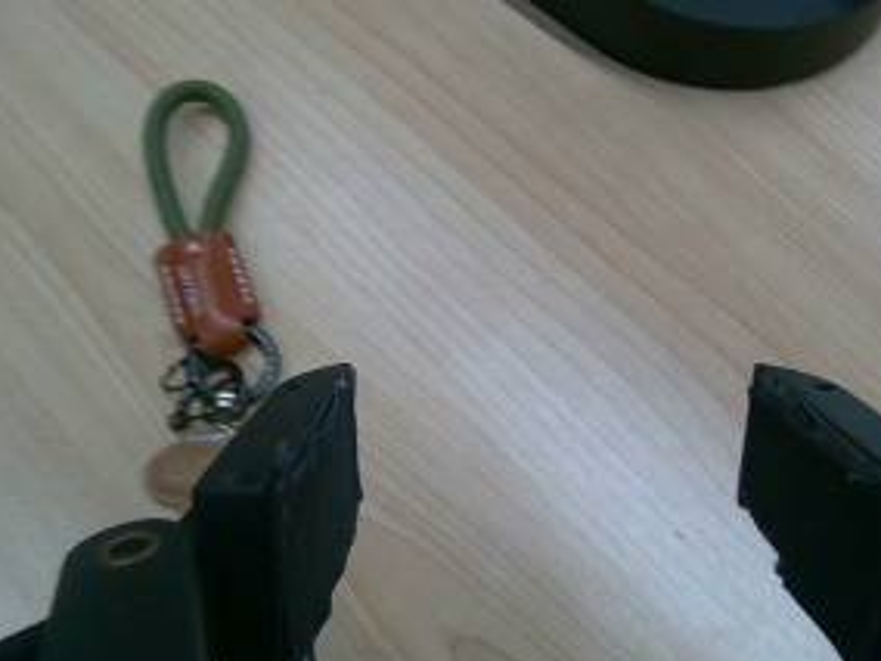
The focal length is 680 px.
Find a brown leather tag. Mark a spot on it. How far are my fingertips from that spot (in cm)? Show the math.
Where the fingertips would meet: at (545, 411), depth ≈ 11.2 cm
Brown leather tag: at (200, 262), depth ≈ 21.0 cm
Ahead = object depth - fingertip depth = 21.0 - 11.2 = 9.8 cm
Right of the fingertips ≈ -10.0 cm
Down from the fingertips ≈ -4.1 cm
Straight-line distance = √(ahead² + right² + down²) = √(9.8² + (-10.0)² + (-4.1)²) = 14.6 cm
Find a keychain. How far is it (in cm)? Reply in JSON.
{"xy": [212, 302], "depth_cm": 20.7}
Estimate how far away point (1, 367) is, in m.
0.212
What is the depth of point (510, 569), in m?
0.193
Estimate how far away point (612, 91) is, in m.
0.248
